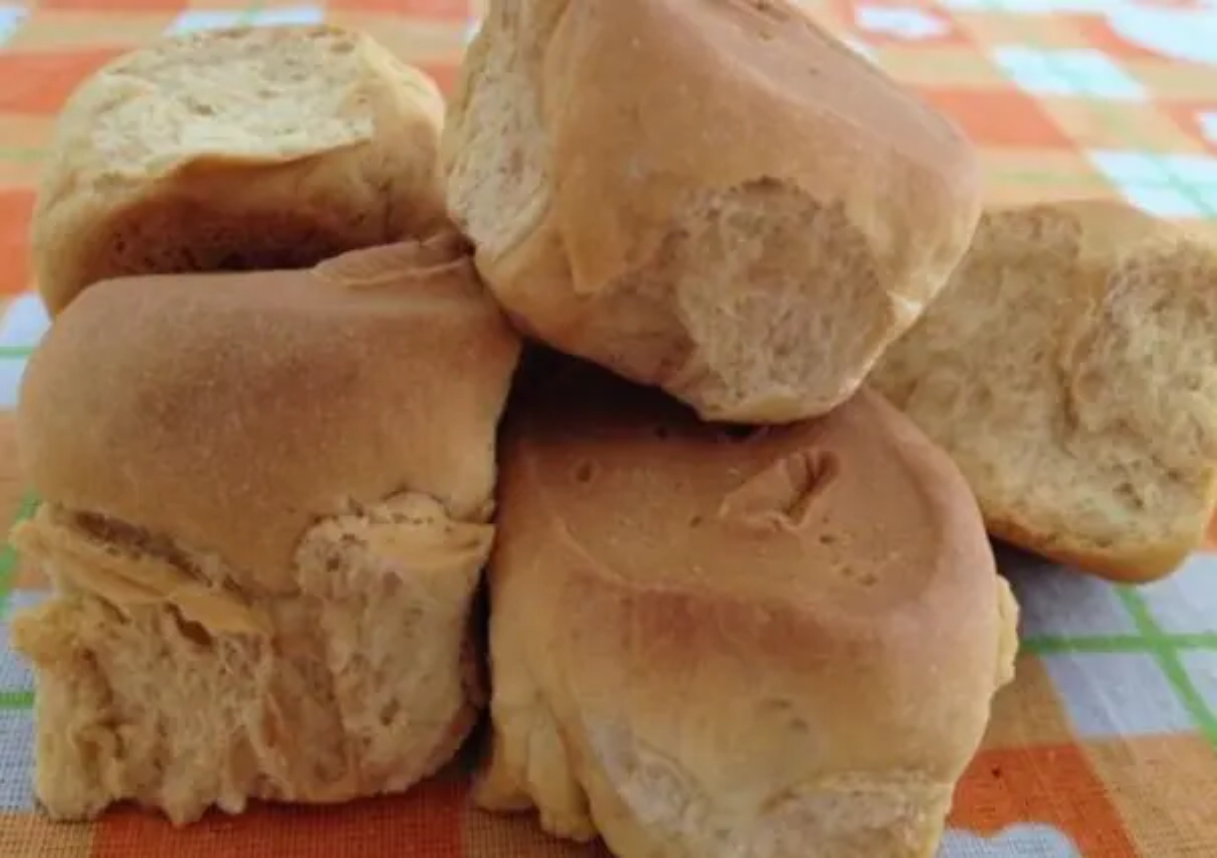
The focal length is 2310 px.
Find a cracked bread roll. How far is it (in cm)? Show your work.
Pixel: (260, 532)
Edge pixels: (156, 806), (365, 250)
Apparent size = sqrt((365 - 156)^2 + (806 - 250)^2) = 594 px
Actual size ≈ 7.5 cm
Distance from the camera = focal length * actual size / apparent size = 2310 * 7.5 / 594 = 29.2 cm
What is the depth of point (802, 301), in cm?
29.0
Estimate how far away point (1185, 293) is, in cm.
34.8
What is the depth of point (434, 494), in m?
0.289
